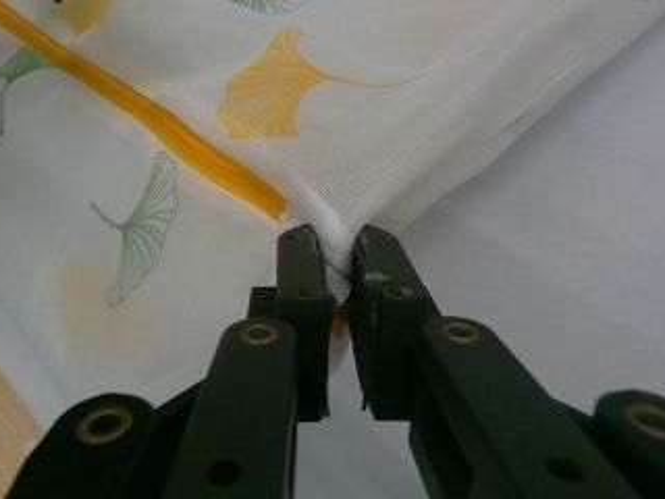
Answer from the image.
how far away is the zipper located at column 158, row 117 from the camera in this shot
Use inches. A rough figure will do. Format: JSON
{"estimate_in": 7}
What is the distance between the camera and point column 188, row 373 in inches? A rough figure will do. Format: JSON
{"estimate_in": 6}
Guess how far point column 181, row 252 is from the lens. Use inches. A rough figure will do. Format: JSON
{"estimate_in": 7}
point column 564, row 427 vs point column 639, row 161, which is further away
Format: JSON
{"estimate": "point column 639, row 161"}
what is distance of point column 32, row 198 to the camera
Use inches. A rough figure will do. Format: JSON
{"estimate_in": 8}
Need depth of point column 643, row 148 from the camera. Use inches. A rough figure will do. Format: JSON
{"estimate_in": 6}
